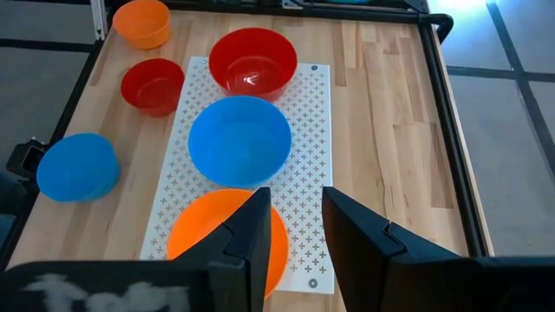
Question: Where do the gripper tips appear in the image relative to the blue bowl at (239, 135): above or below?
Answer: below

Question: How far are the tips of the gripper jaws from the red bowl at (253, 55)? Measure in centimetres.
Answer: 36.2

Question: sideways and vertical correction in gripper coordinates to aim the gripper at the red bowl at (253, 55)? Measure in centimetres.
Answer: left by 4.6, up by 4.6

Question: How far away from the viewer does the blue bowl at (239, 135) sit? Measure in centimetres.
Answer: 36.8

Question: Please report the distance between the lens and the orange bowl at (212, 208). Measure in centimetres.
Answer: 30.3

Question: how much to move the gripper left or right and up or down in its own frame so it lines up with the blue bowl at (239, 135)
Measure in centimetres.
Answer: left by 5.9, down by 5.0

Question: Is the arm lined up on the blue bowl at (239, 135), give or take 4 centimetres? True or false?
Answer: false

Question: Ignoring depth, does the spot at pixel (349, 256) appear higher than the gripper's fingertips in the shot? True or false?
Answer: false

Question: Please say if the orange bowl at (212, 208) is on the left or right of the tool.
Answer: left

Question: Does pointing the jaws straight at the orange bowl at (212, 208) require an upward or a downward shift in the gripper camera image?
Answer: down

